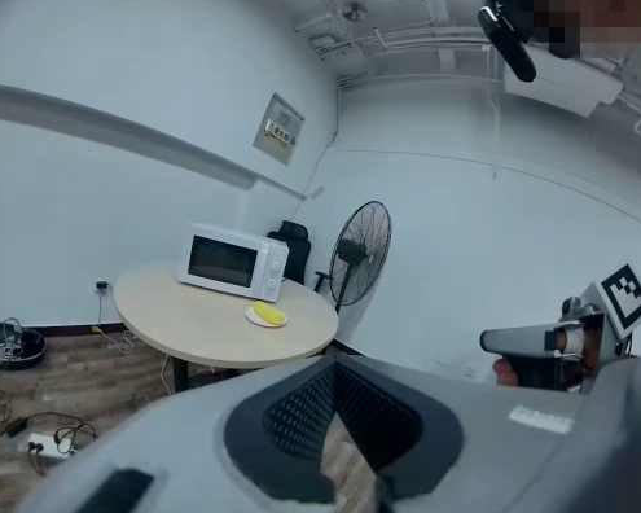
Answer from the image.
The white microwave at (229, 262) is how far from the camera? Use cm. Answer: 77.6 centimeters
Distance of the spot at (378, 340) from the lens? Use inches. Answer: 67.2 inches
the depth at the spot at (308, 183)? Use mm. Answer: 2181 millimeters
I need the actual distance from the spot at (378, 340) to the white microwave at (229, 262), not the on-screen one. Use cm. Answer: 151.8 centimeters
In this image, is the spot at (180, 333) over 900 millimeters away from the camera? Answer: No
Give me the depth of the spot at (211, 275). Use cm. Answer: 76.5 centimeters
